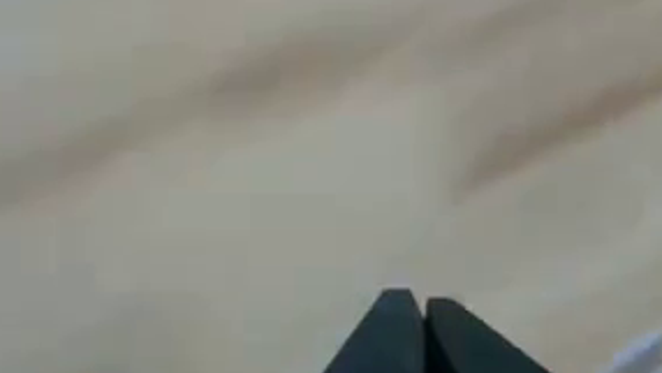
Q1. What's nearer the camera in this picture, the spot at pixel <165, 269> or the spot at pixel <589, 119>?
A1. That would be the spot at pixel <165, 269>.

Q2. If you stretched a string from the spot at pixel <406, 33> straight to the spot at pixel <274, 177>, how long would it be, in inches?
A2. Approximately 2.7 in.

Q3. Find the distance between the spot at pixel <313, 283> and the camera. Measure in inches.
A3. Roughly 8.7 in.

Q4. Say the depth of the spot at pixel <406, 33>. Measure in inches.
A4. Approximately 9.9 in.

